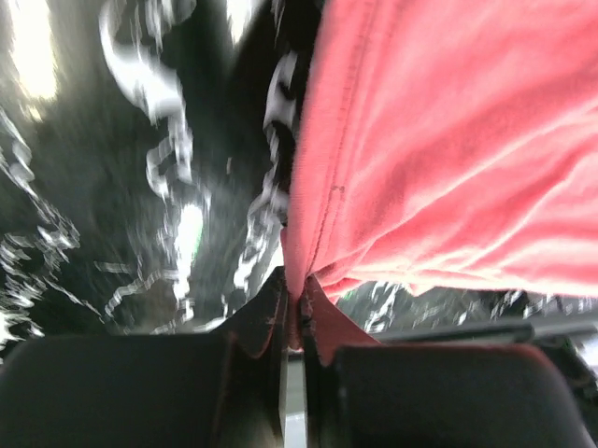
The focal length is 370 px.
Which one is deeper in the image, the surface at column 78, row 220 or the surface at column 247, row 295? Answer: The surface at column 247, row 295
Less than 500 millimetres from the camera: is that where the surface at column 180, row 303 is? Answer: Yes
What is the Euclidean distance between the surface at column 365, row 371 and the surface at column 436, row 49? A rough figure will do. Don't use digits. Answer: One hundred thirty-three millimetres
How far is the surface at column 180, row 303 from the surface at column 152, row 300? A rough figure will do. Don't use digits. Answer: Sixteen millimetres
